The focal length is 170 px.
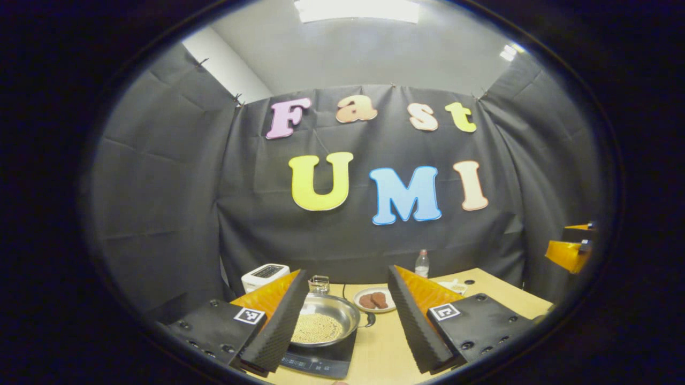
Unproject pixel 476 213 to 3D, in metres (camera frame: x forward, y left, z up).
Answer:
(0.749, -0.762, -0.116)

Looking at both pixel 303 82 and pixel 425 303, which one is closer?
pixel 425 303

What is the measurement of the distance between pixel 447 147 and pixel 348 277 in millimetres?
1036

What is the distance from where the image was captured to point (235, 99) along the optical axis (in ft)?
3.626

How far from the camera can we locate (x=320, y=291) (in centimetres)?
65.9

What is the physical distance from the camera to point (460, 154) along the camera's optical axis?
84.6cm

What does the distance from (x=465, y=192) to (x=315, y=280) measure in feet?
3.139

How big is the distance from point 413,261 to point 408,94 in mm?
1251

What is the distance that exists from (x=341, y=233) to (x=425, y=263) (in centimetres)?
44.9

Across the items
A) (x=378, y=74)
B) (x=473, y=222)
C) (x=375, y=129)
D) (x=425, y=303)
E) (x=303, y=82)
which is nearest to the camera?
(x=425, y=303)

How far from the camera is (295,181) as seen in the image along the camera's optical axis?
0.919 meters

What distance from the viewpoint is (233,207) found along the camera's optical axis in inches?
35.25

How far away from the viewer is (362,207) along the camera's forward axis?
2.862ft

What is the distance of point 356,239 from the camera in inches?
33.37

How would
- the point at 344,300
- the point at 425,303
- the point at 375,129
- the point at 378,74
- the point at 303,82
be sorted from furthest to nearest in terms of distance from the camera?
the point at 303,82 > the point at 378,74 > the point at 375,129 > the point at 344,300 > the point at 425,303

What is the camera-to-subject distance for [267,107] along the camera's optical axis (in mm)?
1077

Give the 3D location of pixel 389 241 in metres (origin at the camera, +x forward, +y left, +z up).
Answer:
(0.826, -0.244, -0.270)

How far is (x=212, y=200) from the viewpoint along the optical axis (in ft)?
2.756

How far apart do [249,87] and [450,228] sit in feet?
9.490

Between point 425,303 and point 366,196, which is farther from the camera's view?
point 366,196

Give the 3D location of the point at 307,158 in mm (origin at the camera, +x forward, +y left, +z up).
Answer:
(944, 199, 241)

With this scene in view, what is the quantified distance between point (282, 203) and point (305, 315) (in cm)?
65.1

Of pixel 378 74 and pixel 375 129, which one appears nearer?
pixel 375 129
